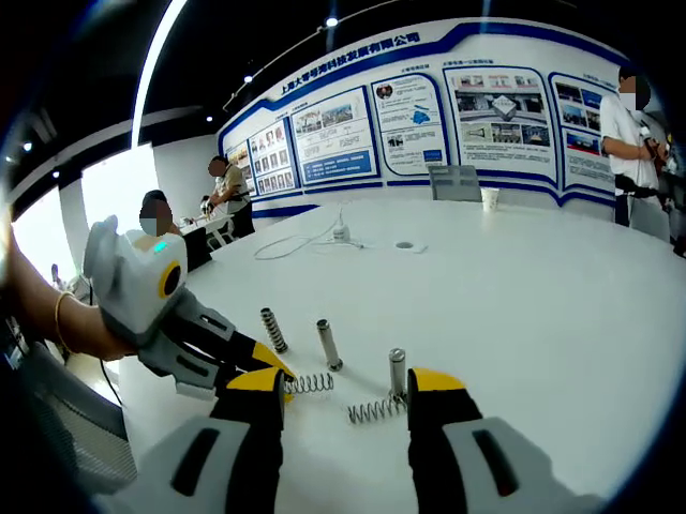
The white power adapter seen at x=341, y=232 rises 3.9 centimeters from the table.
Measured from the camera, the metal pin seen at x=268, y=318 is 22.8 centimeters away.
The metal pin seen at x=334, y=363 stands 5.7 centimeters high.
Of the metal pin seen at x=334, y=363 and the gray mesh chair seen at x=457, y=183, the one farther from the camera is the gray mesh chair.
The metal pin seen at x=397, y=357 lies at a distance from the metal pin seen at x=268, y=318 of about 14.5 centimeters.
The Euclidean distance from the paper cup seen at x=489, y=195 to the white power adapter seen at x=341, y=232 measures 54.4 centimeters.
